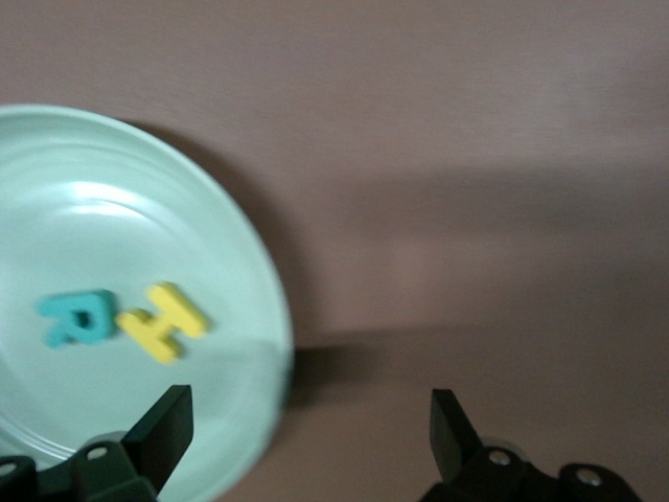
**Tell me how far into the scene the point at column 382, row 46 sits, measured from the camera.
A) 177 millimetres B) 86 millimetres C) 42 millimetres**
A

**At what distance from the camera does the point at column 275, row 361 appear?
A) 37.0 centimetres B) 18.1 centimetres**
B

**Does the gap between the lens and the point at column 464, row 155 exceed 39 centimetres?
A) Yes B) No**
B

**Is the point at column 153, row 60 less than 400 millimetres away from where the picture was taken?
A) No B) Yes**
B

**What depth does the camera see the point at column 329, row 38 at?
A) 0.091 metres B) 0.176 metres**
B

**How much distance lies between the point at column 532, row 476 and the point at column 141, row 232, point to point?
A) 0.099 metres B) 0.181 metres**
B

